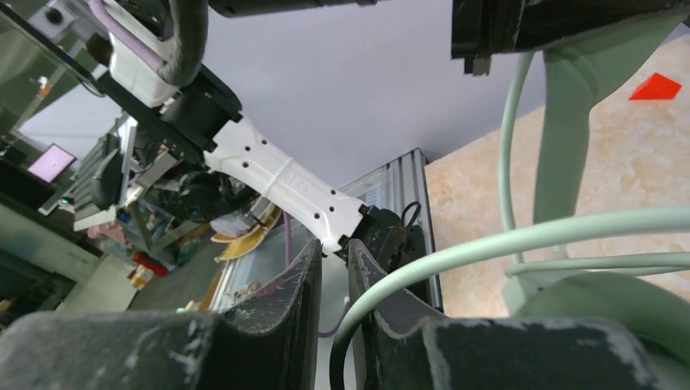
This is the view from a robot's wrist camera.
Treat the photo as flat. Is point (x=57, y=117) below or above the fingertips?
In the photo, point (x=57, y=117) is above the fingertips.
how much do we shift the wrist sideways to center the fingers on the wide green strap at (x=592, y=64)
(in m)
That's 0.112 m to the right.
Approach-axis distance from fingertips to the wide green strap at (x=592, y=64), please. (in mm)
Around 61 mm to go.
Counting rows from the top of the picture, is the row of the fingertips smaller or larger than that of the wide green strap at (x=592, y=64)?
The row number is larger for the fingertips.
